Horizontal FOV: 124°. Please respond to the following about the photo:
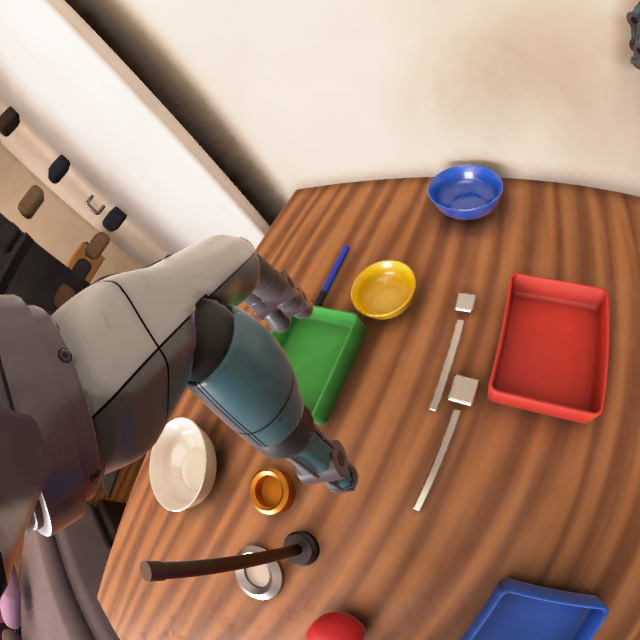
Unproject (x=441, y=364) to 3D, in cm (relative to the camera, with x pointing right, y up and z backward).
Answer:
(15.8, -5.8, -35.9)

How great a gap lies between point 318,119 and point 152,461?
766 millimetres

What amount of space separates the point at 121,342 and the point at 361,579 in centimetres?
38.0

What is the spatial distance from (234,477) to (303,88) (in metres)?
0.727

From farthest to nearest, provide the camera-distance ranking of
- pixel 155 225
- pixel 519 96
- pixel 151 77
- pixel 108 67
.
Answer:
pixel 155 225, pixel 151 77, pixel 108 67, pixel 519 96

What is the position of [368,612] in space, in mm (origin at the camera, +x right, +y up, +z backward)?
(59, -354, -228)

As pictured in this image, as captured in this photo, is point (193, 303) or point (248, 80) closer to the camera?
point (193, 303)

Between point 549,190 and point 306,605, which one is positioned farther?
point 549,190

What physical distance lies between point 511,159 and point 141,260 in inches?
94.66

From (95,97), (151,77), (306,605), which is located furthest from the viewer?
(151,77)

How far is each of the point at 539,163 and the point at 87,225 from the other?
129.41 inches

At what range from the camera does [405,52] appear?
321mm

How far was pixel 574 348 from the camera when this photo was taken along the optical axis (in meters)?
0.268

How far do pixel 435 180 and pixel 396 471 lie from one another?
48.2 cm

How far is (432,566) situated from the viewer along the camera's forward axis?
9.22 inches

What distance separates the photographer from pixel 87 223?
2.160 meters

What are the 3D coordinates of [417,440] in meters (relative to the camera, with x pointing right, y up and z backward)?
(0.119, -0.147, -0.326)

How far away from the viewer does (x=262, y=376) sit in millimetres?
100

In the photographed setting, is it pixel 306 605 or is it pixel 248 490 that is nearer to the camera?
pixel 306 605

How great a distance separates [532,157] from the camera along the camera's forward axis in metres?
0.376

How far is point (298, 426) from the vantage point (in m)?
0.119

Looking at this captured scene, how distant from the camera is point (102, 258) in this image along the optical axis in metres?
1.545

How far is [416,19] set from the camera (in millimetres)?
258
